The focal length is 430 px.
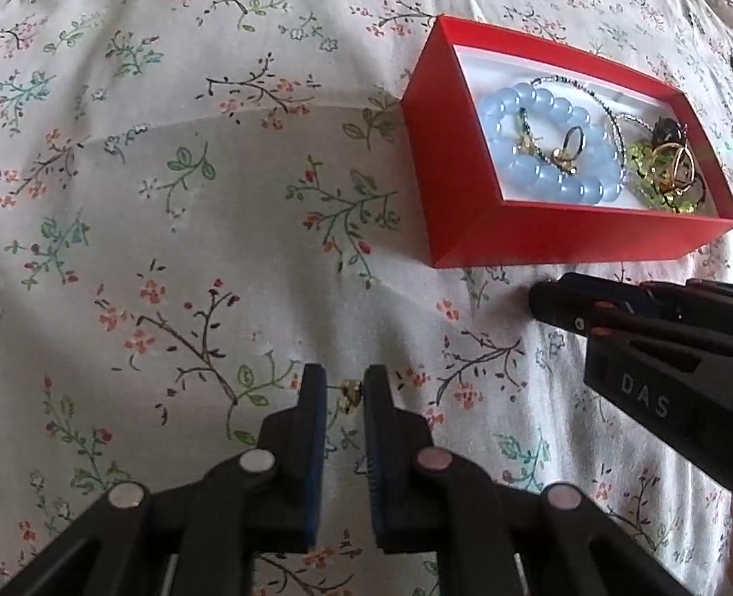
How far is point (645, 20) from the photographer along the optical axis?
0.292m

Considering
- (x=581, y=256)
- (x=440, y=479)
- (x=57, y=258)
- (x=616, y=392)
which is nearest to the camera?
(x=440, y=479)

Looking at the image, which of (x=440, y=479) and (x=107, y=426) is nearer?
(x=440, y=479)

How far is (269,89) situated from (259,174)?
0.048 meters

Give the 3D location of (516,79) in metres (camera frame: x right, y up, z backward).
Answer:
(0.070, 0.099, -0.168)

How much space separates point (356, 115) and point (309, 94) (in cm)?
2.4

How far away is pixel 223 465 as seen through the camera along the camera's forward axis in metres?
0.075

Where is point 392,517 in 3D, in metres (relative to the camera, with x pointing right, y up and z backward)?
(0.005, -0.040, -0.071)

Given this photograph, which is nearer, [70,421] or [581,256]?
[70,421]

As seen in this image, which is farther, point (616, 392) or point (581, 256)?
point (581, 256)

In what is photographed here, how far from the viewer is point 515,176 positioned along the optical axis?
0.152m

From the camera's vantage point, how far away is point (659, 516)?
0.516ft

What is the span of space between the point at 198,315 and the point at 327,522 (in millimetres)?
90

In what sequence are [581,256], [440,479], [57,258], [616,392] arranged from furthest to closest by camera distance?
[581,256] → [57,258] → [616,392] → [440,479]

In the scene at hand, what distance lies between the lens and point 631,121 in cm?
18.9

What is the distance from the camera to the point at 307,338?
0.512 ft

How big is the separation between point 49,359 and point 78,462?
0.043 metres

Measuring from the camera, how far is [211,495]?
2.66 inches

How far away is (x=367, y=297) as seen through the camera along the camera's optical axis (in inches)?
6.38

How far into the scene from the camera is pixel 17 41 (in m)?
0.177

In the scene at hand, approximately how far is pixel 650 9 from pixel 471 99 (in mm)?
395

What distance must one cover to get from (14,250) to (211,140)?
0.106 m

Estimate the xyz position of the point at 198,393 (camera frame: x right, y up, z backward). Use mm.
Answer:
(-60, -35, -141)
